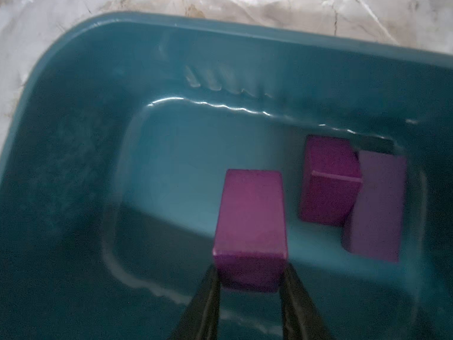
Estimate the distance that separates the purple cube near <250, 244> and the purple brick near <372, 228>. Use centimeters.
8.2 centimeters
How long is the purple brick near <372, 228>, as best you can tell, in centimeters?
6.0 centimeters
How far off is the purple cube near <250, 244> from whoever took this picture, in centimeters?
8.2 centimeters
